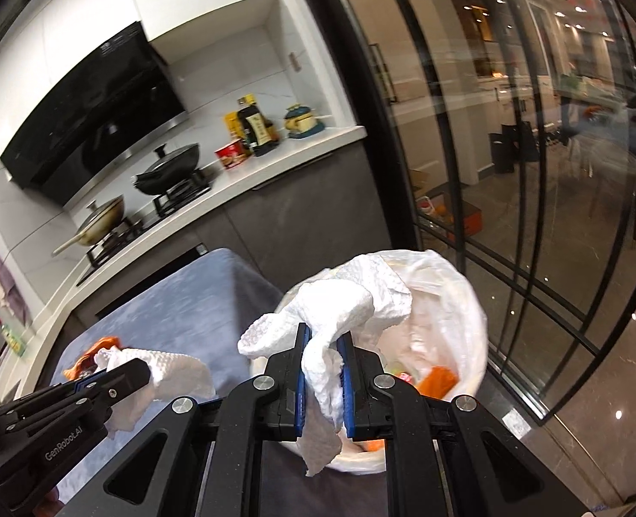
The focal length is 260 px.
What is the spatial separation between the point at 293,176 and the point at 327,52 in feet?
1.550

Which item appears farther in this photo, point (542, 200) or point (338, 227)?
point (338, 227)

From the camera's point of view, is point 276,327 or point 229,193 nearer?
point 276,327

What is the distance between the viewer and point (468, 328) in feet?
0.727

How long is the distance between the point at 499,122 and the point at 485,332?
0.415 m

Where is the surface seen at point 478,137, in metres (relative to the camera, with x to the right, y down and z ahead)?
(0.337, -0.260, 0.444)

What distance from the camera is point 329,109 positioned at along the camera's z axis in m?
0.892

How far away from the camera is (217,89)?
105.7 centimetres

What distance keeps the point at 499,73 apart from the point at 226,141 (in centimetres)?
121.5

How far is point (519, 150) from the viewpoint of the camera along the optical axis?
1.179ft

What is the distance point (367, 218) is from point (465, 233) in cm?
40.2

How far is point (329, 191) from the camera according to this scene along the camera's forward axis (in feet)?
2.911

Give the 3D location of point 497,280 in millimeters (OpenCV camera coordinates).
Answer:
(489, 57, 604)

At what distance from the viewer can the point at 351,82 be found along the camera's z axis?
750 millimetres

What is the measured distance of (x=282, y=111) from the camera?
3.982ft

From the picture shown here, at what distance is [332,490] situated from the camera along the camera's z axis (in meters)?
0.204

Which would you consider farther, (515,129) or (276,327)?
(515,129)
